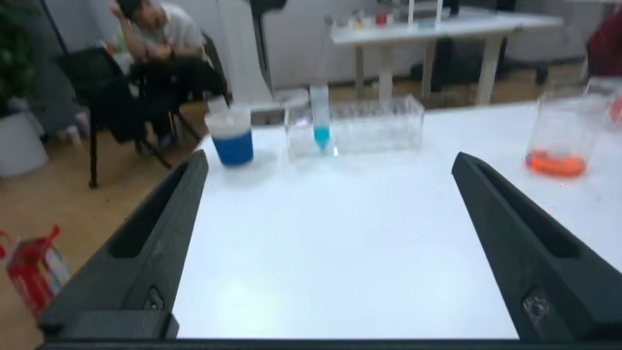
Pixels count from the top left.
The photo places the spot at column 526, row 148 at a depth of 20.7 inches.
The range from the camera to the spot at column 362, row 221 is 15.9 inches.
The segment joining the spot at column 526, row 148 and the spot at column 362, row 221 has a length of 13.4 inches.
The camera sees the spot at column 429, row 95 at a depth of 113.6 inches.
The camera sees the spot at column 397, row 216 at a depth of 16.0 inches.
From where the picture was taken, the spot at column 459, row 257 is about 13.3 inches away.
